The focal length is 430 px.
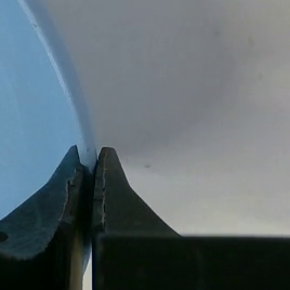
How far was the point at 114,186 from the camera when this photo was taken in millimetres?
103

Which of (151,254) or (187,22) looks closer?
(151,254)

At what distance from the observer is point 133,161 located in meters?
0.289

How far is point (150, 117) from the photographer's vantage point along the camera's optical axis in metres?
0.274

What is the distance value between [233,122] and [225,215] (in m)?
0.066

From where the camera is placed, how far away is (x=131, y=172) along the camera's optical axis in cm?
29.3

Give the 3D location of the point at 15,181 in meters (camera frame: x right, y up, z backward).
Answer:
(-0.053, -0.015, -0.172)

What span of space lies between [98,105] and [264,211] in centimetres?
12.7

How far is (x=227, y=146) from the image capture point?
10.76 inches

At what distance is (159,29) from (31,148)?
0.125 metres

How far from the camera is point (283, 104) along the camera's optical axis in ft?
0.839

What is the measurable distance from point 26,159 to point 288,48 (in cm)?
16.0

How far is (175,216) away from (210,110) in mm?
81

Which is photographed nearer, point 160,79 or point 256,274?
point 256,274

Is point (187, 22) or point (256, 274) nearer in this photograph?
point (256, 274)

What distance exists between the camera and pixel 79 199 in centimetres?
9.9

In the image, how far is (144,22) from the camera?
0.250 meters

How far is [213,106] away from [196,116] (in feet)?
0.041

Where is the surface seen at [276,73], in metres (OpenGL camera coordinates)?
(0.075, 0.042, -0.248)

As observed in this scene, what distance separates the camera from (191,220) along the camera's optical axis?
299mm

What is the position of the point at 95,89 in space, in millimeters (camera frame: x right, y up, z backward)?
(-32, 36, -273)
